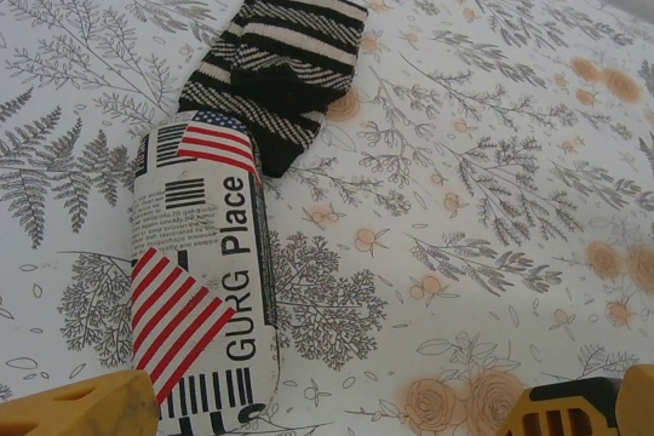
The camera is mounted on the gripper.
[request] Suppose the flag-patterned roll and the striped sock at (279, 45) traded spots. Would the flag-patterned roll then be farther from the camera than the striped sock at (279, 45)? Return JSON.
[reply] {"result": "yes"}
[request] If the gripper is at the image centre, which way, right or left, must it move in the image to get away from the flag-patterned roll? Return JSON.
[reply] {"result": "right"}
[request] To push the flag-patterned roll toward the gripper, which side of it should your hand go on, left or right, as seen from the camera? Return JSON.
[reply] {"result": "left"}
